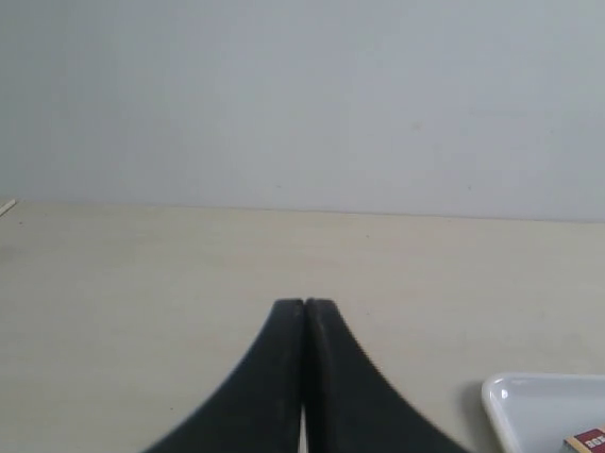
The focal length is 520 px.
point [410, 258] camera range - 599 mm.
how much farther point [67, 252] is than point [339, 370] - 499 mm.
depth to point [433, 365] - 439 mm.
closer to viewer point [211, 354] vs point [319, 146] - Point [211, 354].
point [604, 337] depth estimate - 484 mm.
